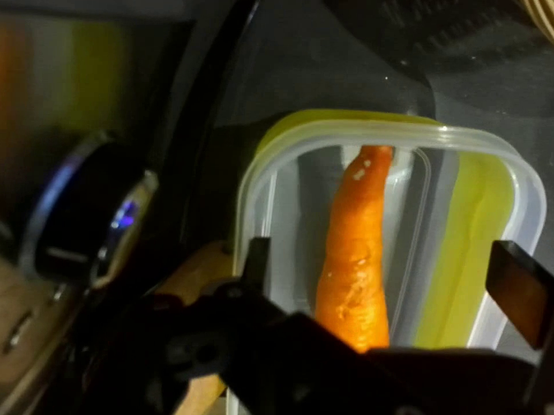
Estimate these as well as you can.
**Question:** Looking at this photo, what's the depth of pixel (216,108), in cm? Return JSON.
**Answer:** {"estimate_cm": 19.7}

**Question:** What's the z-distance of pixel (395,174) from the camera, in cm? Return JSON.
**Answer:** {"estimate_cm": 21.9}

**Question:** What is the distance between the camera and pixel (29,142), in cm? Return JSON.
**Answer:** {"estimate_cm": 7.5}

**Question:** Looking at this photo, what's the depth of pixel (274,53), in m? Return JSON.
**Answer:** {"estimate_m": 0.191}

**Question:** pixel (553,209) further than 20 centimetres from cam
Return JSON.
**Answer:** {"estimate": true}

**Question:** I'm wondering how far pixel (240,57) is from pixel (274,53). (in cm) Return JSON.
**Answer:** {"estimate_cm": 1.6}

